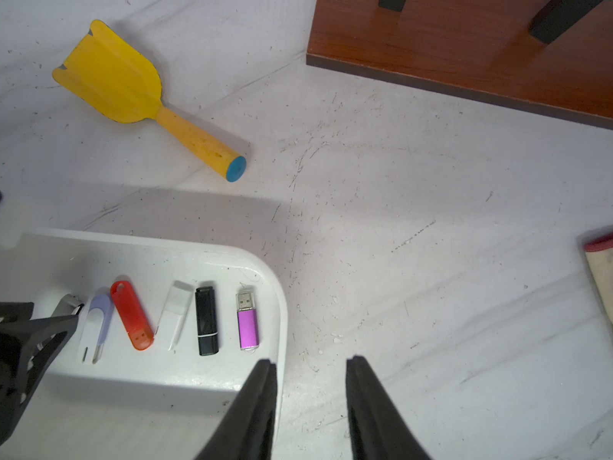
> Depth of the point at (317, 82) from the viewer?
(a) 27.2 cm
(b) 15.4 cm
(a)
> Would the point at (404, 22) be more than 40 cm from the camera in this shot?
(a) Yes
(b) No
(b)
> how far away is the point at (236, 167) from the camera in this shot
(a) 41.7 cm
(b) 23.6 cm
(b)
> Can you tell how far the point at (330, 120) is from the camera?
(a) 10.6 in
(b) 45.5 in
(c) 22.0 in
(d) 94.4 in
(a)
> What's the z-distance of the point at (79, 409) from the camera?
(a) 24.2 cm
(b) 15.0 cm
(a)
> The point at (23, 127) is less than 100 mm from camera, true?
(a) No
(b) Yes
(a)
